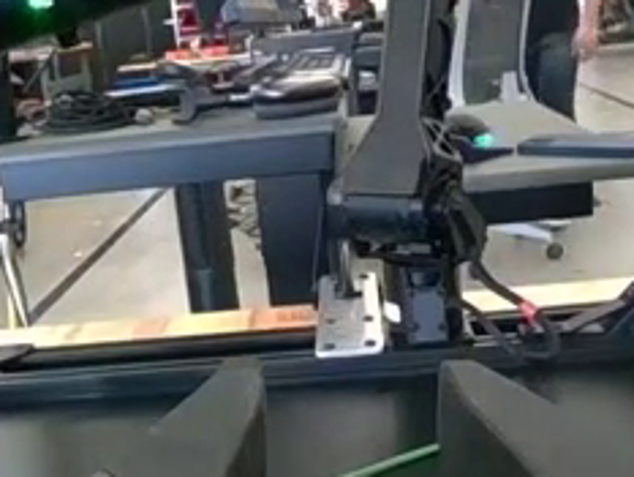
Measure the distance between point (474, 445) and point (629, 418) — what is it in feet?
1.614

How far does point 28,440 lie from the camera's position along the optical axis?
586mm

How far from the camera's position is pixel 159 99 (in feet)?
3.765

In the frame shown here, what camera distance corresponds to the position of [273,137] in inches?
37.85

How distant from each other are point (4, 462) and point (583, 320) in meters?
0.408

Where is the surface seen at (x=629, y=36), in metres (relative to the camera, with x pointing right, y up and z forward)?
(1.681, 1.085, 4.832)

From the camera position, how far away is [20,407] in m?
0.636

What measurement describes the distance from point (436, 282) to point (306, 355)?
4.29 inches

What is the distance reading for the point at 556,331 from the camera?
2.063 ft

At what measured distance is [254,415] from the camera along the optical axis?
0.289ft

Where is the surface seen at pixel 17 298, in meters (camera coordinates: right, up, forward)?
(-0.406, -0.081, 1.174)

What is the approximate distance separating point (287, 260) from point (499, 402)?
962mm

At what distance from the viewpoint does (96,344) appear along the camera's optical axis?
70.9 cm

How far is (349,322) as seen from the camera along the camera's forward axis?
68.9 centimetres

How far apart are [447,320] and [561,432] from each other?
1.855 ft

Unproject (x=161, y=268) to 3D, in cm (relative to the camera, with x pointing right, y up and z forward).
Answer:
(-63.2, -12.2, 355.3)

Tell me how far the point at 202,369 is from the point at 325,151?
0.385 metres

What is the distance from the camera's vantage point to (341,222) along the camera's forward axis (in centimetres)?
64.1
